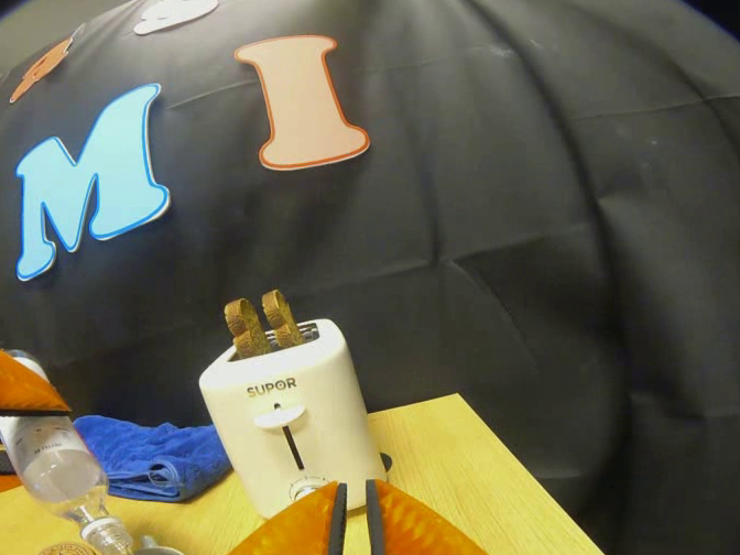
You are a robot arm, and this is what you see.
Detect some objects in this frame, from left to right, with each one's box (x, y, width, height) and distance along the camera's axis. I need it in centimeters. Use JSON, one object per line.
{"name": "blue letter M", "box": [17, 84, 153, 197], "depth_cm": 38.8}
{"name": "blue cloth", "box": [74, 415, 157, 87], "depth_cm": 31.6}
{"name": "white toaster", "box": [199, 319, 186, 199], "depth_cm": 23.5}

